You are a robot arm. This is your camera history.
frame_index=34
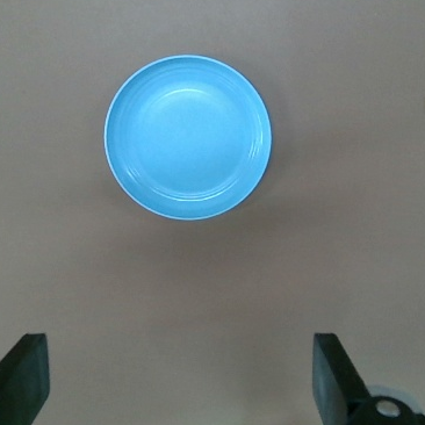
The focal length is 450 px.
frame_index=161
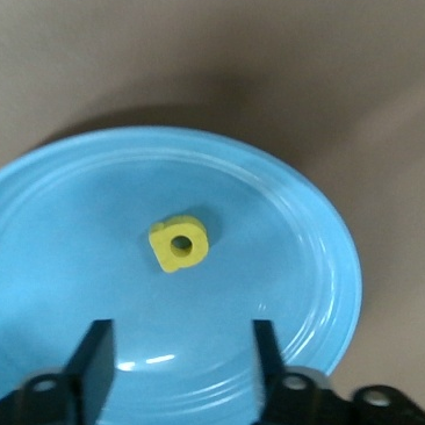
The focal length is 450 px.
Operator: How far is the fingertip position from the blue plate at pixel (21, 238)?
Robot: Around 8.5cm.
